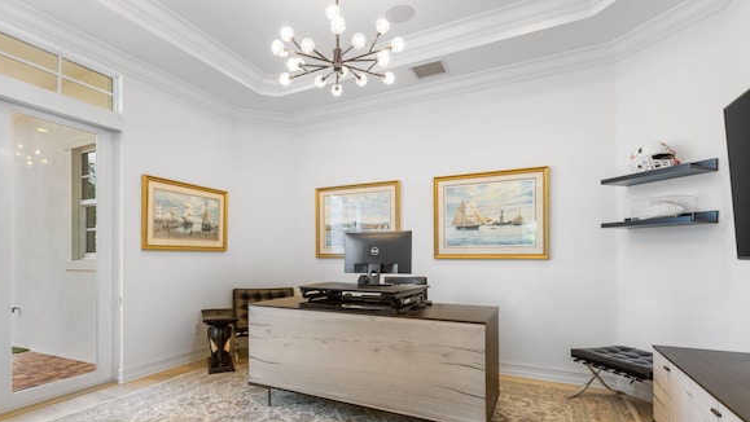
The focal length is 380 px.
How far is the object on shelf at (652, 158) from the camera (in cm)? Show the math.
Endpoints: (630, 161), (676, 152)
True span ≈ 37.2 cm
Span in the image = √((676 − 630)² + (161 − 152)²) = 47 px
Distance = focal length × true span / span in the image = 380 × 37.2 / 47 = 300.8 cm
